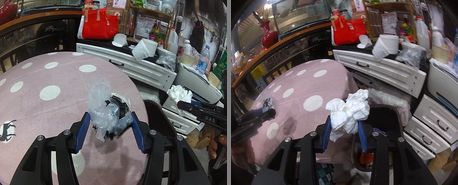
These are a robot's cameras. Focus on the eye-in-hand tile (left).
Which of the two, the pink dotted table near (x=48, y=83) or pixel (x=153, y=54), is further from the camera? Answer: pixel (x=153, y=54)
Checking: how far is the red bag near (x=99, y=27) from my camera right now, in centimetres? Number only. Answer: 56.2
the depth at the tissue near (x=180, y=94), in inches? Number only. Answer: 7.5
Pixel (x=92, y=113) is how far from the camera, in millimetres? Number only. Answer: 111
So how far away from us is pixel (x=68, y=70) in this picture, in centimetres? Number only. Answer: 34.3
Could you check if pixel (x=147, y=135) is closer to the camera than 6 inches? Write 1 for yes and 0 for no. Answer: 1
